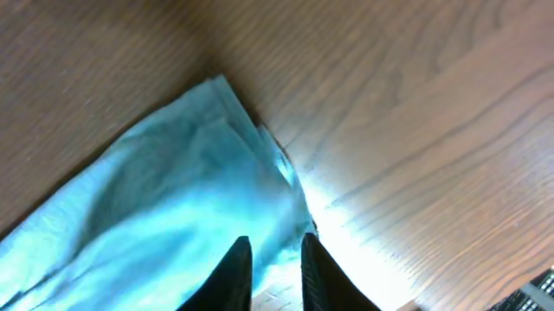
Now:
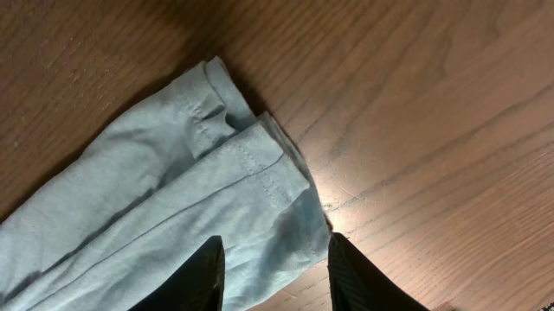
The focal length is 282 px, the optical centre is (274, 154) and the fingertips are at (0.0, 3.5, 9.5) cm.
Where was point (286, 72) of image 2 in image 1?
[267, 99]
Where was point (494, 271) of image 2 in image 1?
[451, 271]
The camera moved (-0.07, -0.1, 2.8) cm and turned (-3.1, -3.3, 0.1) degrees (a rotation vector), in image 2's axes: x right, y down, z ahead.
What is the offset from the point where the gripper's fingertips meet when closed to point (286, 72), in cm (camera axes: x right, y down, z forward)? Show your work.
Same point in image 1: (267, 99)
Lens distortion: small
Corrected for the turn = (267, 99) rotated by (3.1, 3.3, -0.1) degrees = (283, 83)
Parallax in y = 83 - 72 = 11 px
Pixels from centre = 83 - 154 = -71 px
Depth = (focal length * move down - pixels from centre * move ahead) / parallax = (282 * (-0.1) - (-71) * 2.8) / 11 = (-28.2 - (-198.8)) / 11 = 170.6 / 11 = 15.5 cm
Right of the camera = (x - centre x) * depth / focal length = (286 - 274) * 15.5 / 282 = 0.7 cm
Down from the camera = (y - centre y) * depth / focal length = (72 - 154) * 15.5 / 282 = -4.5 cm
Offset = (right, down, depth) - fingertips = (0.7, -4.5, 15.5) - (0.0, 3.5, 9.5) = (0.7, -8.0, 6.0) cm
Between the fingers? no
